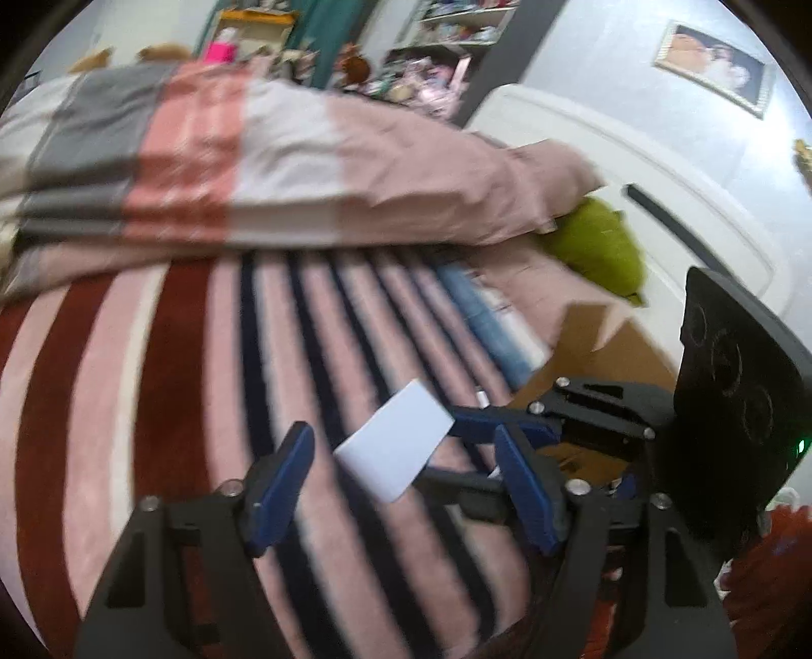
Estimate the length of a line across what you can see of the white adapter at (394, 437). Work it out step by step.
True size ≈ 3.5 cm
Opposite edges: (373, 414), (423, 468)
Size in pixels = √((423 − 373)² + (468 − 414)²) = 74 px
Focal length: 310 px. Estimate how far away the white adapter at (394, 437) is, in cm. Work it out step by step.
Distance from the camera = focal length × true size / size in pixels = 310 × 3.5 / 74 = 14.7 cm
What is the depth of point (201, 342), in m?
0.279
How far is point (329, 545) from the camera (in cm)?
20.2
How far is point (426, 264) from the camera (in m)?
0.604
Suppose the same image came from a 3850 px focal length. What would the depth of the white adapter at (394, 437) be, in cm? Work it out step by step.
Distance from the camera = focal length × true size / size in pixels = 3850 × 3.5 / 74 = 182.1 cm
